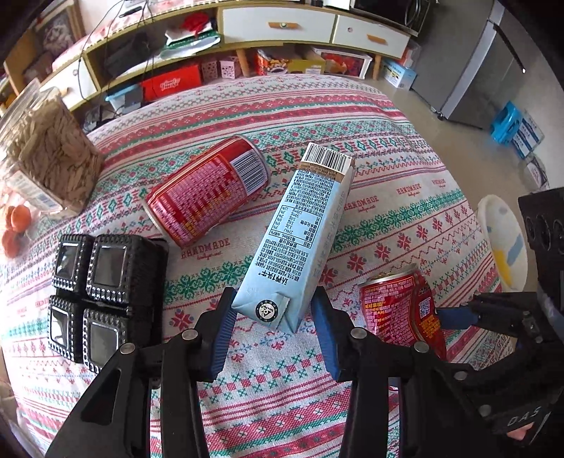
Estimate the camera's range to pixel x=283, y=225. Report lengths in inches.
4.2 inches
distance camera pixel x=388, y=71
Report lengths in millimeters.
933 millimeters
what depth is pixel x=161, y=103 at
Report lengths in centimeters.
23.0 centimeters
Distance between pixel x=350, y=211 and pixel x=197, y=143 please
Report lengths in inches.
6.5 inches
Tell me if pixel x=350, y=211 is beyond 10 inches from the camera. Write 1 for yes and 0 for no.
0
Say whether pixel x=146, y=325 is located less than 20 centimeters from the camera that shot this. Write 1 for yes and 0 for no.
1
